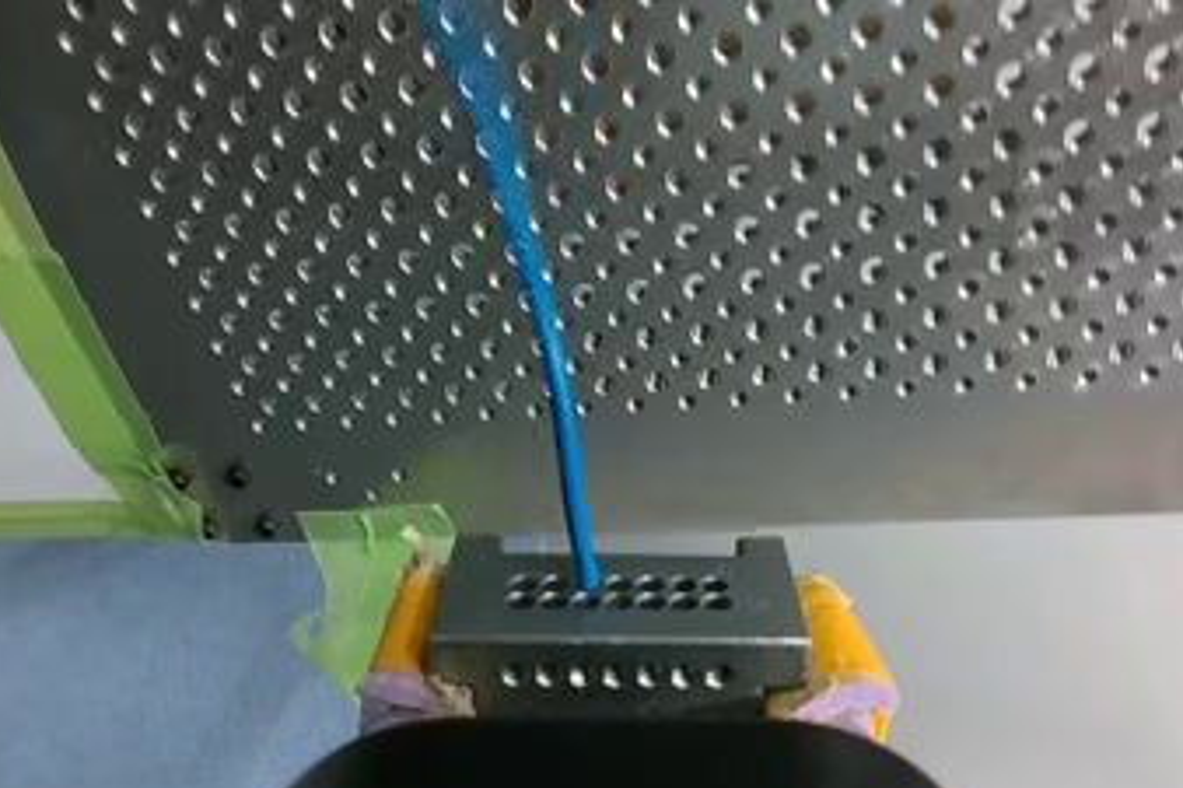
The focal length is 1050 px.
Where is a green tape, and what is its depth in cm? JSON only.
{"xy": [369, 544], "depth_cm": 47.8}
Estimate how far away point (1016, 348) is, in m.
0.364
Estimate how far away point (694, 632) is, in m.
0.123
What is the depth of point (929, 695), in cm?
50.5
